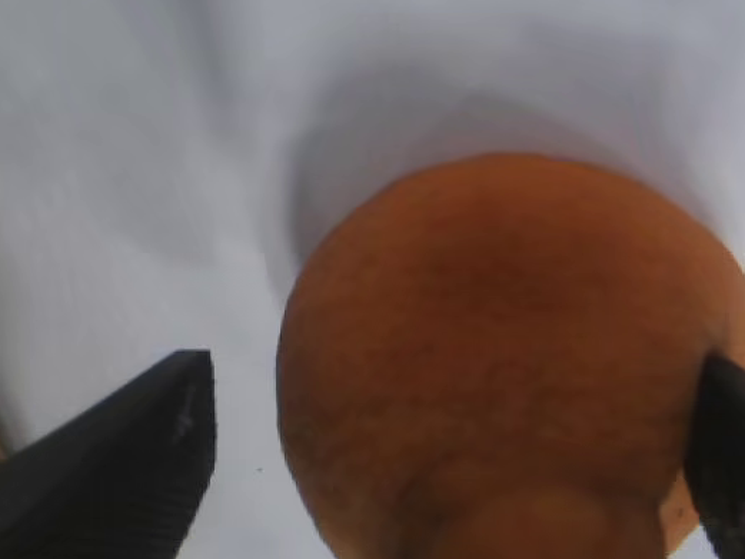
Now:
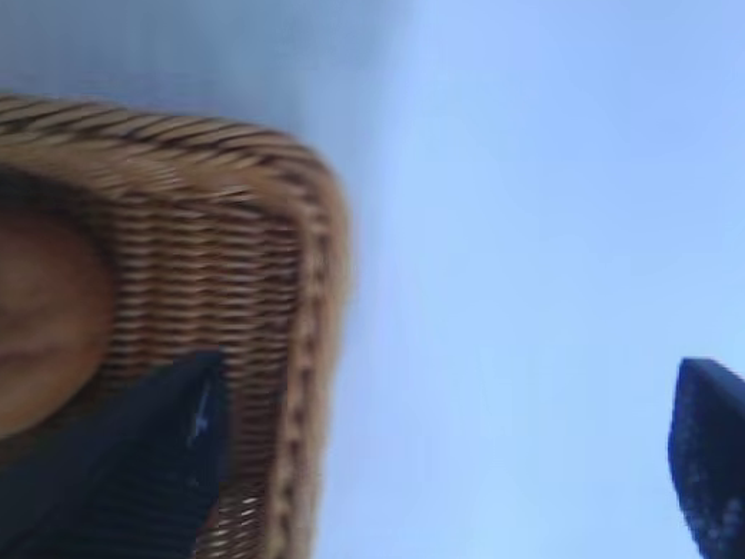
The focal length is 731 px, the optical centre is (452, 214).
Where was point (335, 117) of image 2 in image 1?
out of view
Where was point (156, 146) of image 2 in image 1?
out of view
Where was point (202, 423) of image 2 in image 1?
on the gripper
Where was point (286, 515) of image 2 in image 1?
out of view
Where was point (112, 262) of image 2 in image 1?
out of view
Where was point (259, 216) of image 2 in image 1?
out of view
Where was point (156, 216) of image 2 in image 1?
out of view
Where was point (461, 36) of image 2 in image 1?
out of view
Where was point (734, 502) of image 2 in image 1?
on the gripper
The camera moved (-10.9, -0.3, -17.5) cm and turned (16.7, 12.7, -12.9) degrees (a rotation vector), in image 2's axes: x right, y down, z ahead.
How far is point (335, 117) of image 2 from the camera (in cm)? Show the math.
Match in image 1: out of view, so can't triangulate
Depth by eye ~ 31.8 cm
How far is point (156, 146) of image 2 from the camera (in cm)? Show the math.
Match in image 1: out of view, so can't triangulate
Depth by eye ~ 23.0 cm
